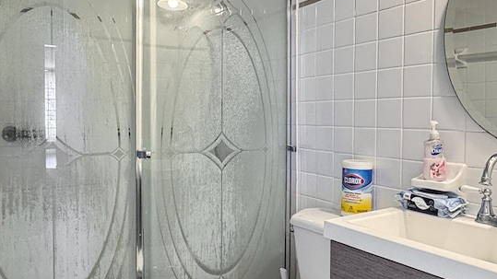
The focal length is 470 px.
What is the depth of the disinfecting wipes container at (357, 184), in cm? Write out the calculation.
Edges: (357, 159), (355, 214)
Real span ≈ 19.9 cm
Span in pixels = sqrt((357 - 355)^2 + (214 - 159)^2) = 55 px
Depth = focal length * real span / span in pixels = 470 * 19.9 / 55 = 170.1 cm
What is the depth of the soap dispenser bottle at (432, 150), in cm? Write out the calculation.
Edges: (437, 121), (433, 180)
Real span ≈ 18.5 cm
Span in pixels = sqrt((437 - 433)^2 + (180 - 121)^2) = 59 px
Depth = focal length * real span / span in pixels = 470 * 18.5 / 59 = 147.4 cm
